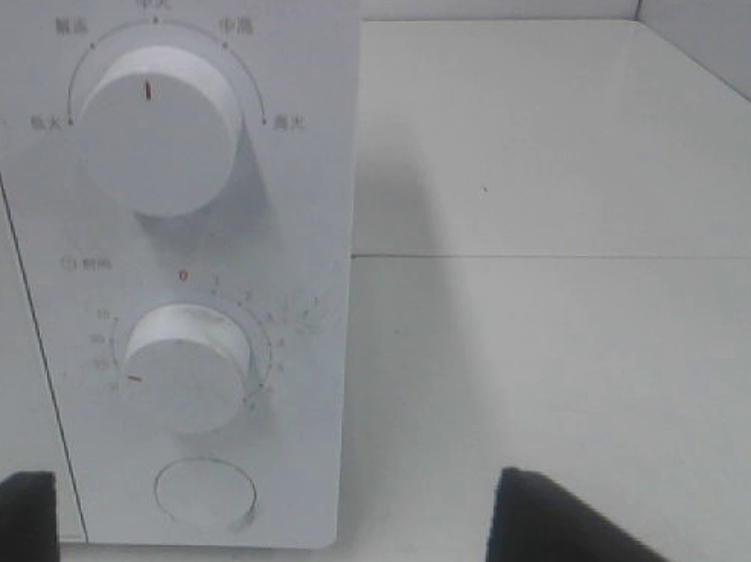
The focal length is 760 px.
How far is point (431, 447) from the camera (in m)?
0.350
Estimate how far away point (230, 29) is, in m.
0.176
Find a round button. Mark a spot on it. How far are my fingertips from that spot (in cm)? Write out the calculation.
Where the fingertips would meet: pixel (272, 527), depth: about 12.0 cm
Round button: pixel (206, 492), depth: about 26.5 cm
Ahead = object depth - fingertip depth = 26.5 - 12.0 = 14.5 cm
Right of the fingertips: about -2.3 cm
Down from the fingertips: about 2.6 cm
Distance = sqrt(ahead^2 + right^2 + down^2) = sqrt(14.5^2 + (-2.3)^2 + 2.6^2) = 14.9 cm
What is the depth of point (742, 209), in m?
0.542
